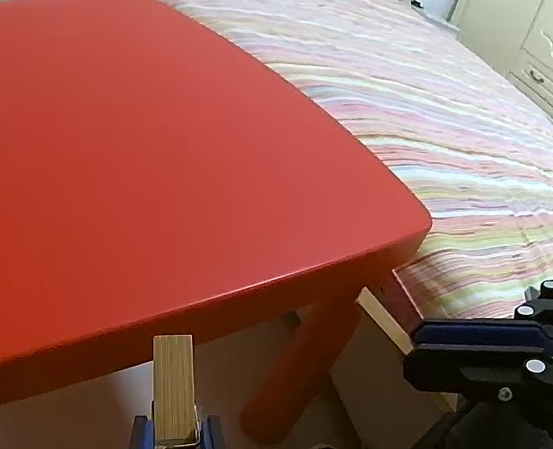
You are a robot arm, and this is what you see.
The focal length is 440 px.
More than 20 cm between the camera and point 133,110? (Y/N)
Y
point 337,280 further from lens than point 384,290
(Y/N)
N
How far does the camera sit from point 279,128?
Roughly 43.8 cm from the viewpoint.
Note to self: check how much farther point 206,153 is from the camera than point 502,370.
Estimated 23.2 cm.
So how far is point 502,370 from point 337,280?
approx 19.9 cm
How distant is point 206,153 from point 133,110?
approx 9.1 cm
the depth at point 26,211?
Point 26,211 sits about 25.4 cm away.
